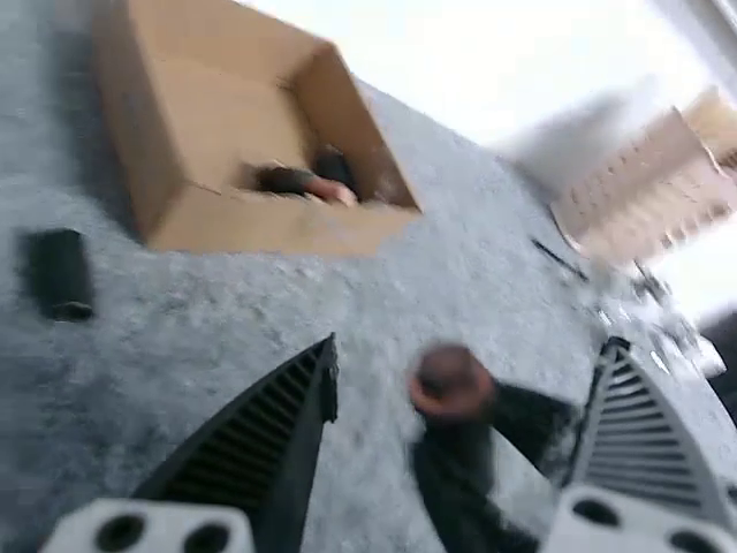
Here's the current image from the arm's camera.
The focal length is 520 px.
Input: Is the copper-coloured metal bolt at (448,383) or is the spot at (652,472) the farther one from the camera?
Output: copper-coloured metal bolt at (448,383)
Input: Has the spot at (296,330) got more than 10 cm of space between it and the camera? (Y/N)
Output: Y.
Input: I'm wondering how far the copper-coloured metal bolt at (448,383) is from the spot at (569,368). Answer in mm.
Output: 329
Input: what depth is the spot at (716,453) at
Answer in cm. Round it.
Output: 50
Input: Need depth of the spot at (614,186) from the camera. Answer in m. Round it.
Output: 0.55
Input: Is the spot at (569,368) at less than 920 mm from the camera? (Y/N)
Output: Y.
